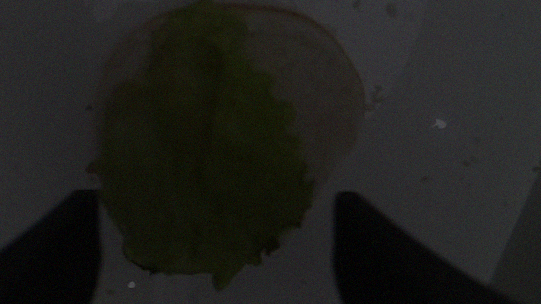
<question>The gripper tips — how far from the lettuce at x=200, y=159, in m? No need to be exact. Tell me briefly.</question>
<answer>roughly 0.02 m</answer>
